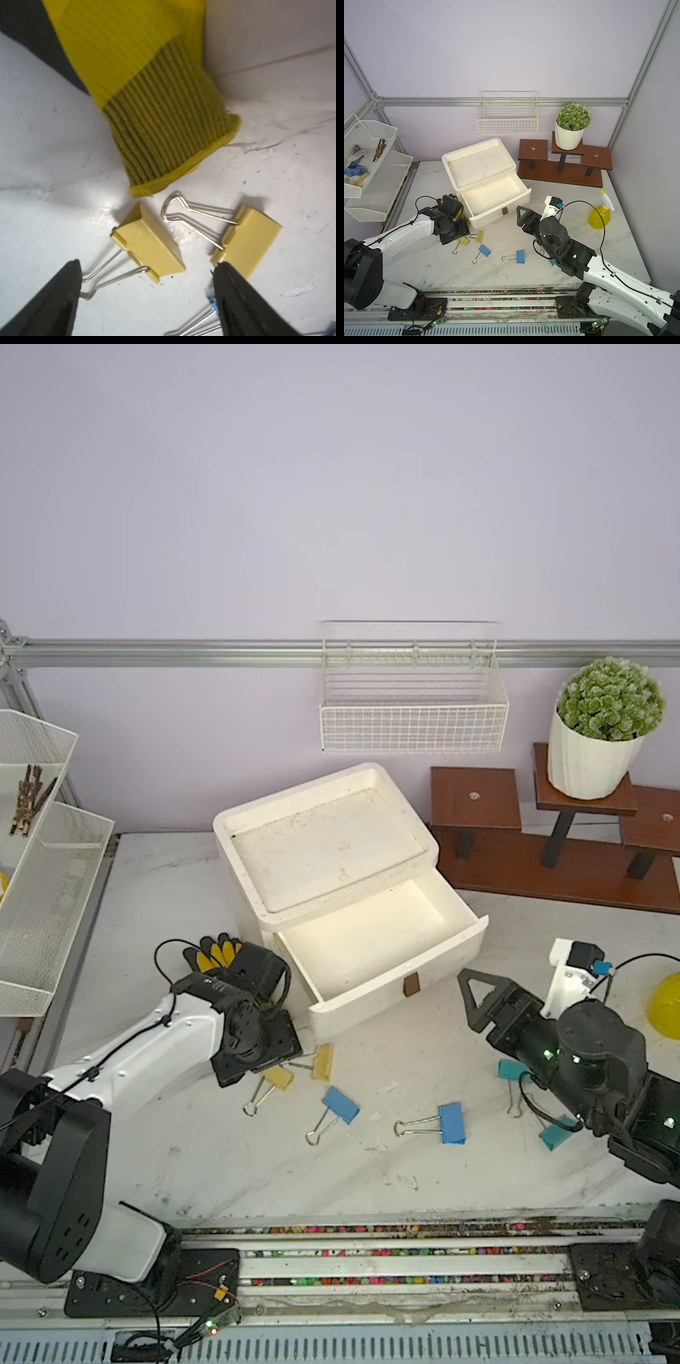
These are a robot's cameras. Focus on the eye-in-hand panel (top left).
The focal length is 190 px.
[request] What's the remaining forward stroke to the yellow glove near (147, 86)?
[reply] 2.5 cm
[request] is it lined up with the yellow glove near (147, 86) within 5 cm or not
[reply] nope
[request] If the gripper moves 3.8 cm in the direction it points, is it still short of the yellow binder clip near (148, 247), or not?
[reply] nope
